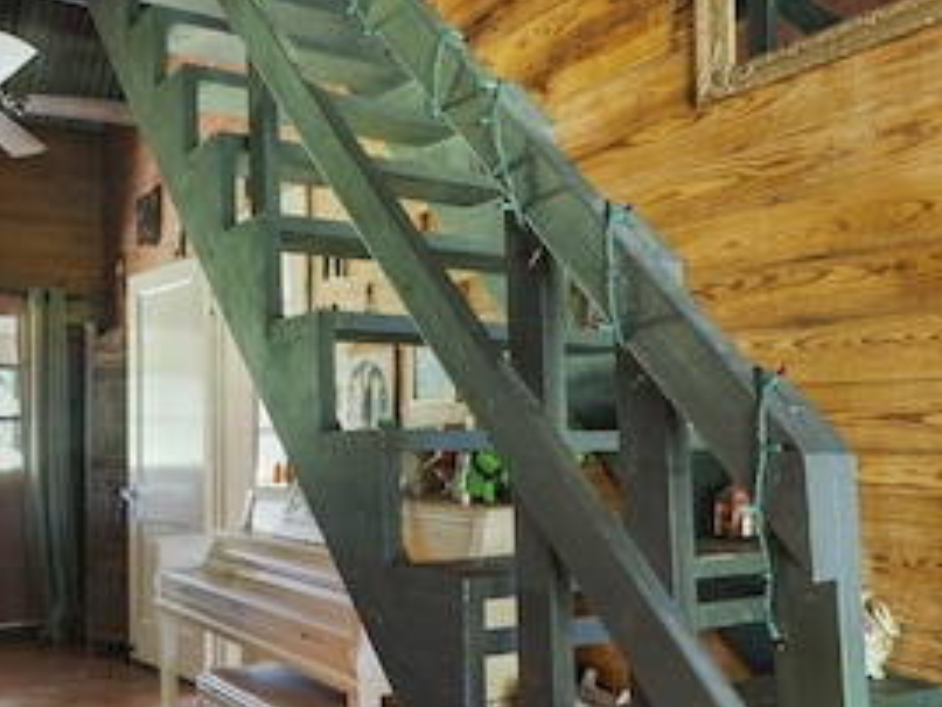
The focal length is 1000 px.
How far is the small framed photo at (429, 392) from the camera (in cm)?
339.5
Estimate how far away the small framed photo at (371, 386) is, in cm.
371.7
